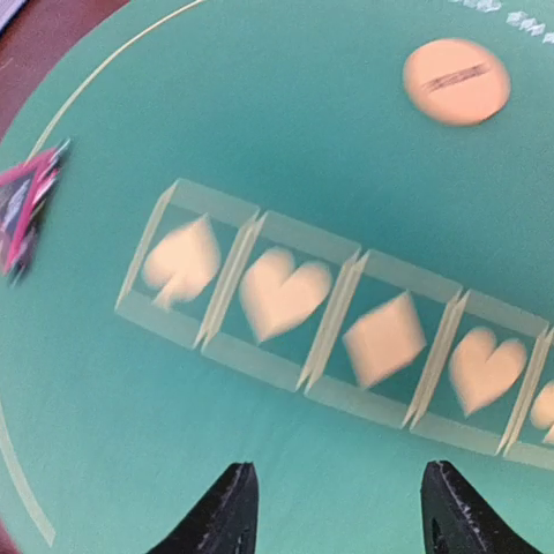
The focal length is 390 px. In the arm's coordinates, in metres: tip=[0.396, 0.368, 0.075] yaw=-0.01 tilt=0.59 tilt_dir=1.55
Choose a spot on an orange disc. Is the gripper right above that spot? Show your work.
Orange disc: at (457, 81)
Spot straight below the gripper: (339, 435)
Error right in the picture: about 0.060 m
Error up in the picture: about 0.158 m
Picture right, in the arm's axes = (cos(yaw), sin(yaw)) = (cos(-0.01), sin(-0.01)) = (1.000, -0.010)
Picture up, in the arm's axes = (-sin(yaw), cos(yaw)) = (0.010, 1.000)
Move = error right * picture right + error up * picture up = 0.060 * (1.000, -0.010) + 0.158 * (0.010, 1.000) = (0.062, 0.157) m
Target = tip + move = (0.396, 0.368) + (0.062, 0.157) = (0.458, 0.525) m
Distance to move = sqrt(0.062^2 + 0.157^2) = 0.169 m
Lined up (within 0.02 m)? 0.169 >= 0.02, so no
